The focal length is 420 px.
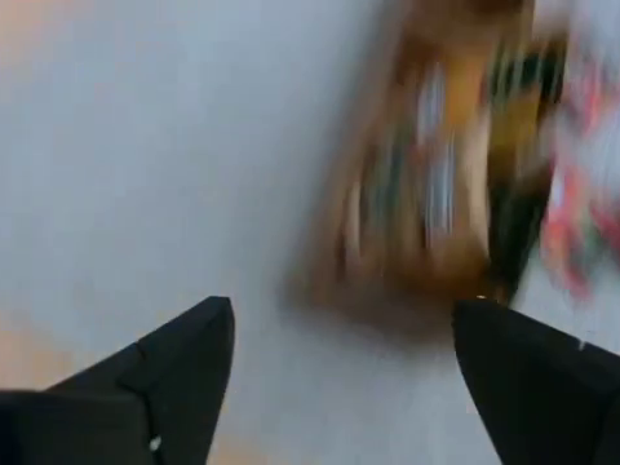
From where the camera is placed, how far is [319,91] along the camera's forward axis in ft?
0.796

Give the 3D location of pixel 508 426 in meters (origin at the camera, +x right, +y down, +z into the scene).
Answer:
(0.039, 0.038, 0.082)

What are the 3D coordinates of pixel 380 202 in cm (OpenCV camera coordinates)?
(3.2, -1.4, 19.0)

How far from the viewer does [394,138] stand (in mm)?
198

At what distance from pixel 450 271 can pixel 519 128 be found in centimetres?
7.0

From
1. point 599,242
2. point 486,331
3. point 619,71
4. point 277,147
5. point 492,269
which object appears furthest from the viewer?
point 619,71

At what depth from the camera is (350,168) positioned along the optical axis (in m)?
0.230

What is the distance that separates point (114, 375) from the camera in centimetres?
6.2

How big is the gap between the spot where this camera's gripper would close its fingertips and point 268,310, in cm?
9.3

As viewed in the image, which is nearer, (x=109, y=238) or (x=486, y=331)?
(x=486, y=331)

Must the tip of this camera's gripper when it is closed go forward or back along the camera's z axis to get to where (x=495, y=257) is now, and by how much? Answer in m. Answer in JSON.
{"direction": "forward", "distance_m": 0.062}

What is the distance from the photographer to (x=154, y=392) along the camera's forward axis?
0.061 metres

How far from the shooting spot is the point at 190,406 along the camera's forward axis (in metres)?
0.074

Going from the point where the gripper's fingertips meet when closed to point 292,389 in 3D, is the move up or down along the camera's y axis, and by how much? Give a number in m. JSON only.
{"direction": "down", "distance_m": 0.051}

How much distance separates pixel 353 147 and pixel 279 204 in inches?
2.22

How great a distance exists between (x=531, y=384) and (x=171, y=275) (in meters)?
0.155

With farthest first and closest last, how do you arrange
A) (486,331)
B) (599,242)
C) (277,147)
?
(599,242) > (277,147) > (486,331)

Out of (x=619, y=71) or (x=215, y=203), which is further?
(x=619, y=71)

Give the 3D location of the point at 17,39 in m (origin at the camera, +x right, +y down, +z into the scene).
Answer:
(-0.147, -0.097, 0.206)

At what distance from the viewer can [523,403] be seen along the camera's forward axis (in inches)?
3.03

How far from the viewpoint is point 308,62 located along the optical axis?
0.811 feet

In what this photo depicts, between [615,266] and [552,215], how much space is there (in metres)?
0.051

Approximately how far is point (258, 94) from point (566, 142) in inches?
8.12

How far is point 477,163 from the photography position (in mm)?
178

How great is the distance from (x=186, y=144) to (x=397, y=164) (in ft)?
0.345

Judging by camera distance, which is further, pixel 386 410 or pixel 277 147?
pixel 277 147

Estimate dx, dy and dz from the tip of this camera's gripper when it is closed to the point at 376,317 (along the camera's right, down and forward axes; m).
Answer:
(0.023, 0.023, 0.098)
